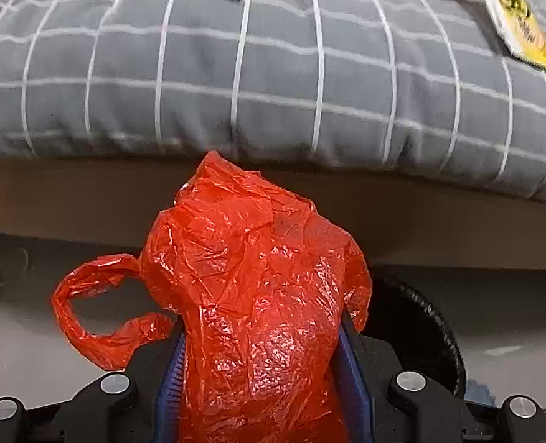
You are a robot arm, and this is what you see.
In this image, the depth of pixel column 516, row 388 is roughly 24.6 in.
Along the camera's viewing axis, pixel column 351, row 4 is 9.4 in out.
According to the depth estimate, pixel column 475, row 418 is 2.7 in from the camera.
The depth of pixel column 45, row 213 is 14.2 in.
